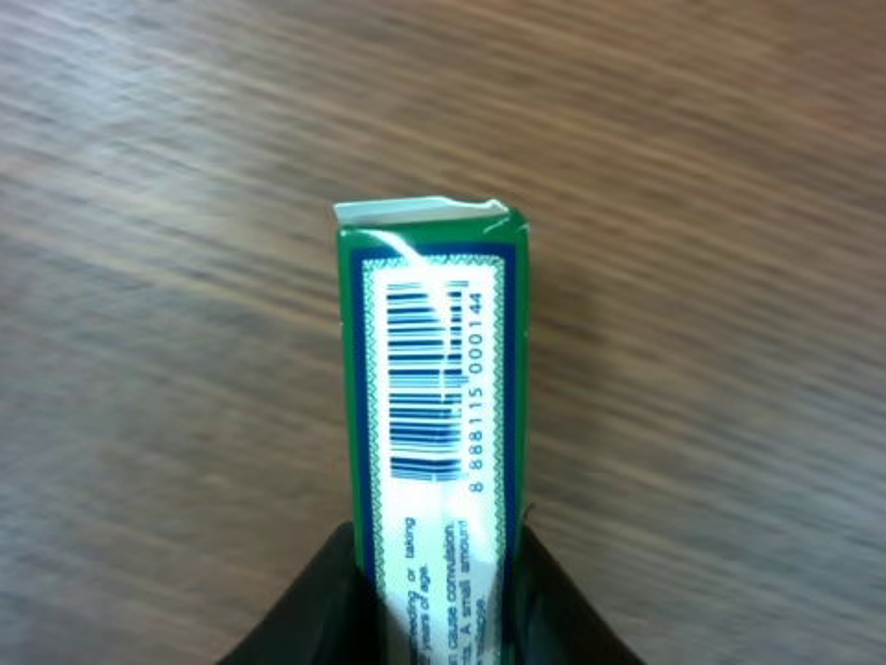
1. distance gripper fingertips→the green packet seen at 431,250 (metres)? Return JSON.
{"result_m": 0.051}
